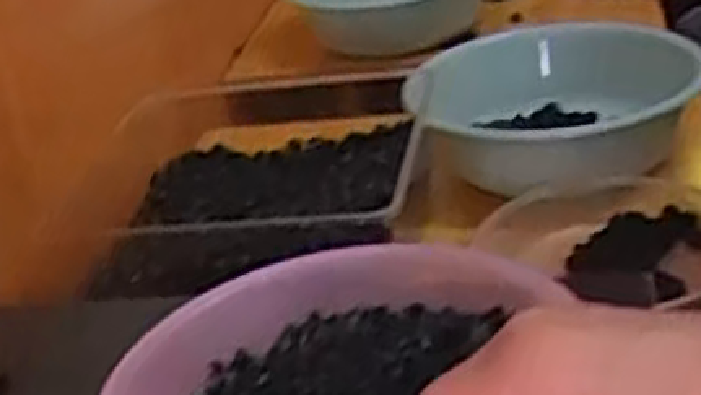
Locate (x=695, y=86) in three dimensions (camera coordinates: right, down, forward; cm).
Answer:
(33.6, -10.8, 113.9)

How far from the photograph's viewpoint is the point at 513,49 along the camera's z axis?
1373 millimetres

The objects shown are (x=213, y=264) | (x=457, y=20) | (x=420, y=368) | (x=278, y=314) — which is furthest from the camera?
(x=457, y=20)

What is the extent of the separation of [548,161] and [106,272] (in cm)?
45.2

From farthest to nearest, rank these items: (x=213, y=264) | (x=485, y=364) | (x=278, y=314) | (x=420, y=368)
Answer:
(x=213, y=264) > (x=278, y=314) > (x=420, y=368) > (x=485, y=364)

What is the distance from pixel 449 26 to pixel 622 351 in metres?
1.391

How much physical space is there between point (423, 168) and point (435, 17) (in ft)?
1.625

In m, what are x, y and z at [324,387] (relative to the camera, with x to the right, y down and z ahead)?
(-0.010, 0.070, 0.438)

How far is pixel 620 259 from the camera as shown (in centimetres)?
107.0

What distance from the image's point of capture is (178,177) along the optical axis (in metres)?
1.171

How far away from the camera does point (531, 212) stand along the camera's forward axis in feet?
3.710

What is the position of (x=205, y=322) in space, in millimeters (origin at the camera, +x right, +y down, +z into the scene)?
(-64, 55, 521)

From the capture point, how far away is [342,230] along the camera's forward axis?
91.6 cm

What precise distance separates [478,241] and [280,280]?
0.619m

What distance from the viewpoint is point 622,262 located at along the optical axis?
106.6 centimetres

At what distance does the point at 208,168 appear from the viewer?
3.887ft

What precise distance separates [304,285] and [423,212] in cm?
72.2

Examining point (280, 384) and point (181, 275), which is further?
point (181, 275)

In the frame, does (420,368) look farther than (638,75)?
No

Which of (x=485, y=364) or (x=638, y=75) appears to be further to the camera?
(x=638, y=75)

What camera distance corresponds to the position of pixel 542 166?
1.165 m

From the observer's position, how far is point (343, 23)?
5.352ft

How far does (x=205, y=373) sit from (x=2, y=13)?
1.561 m
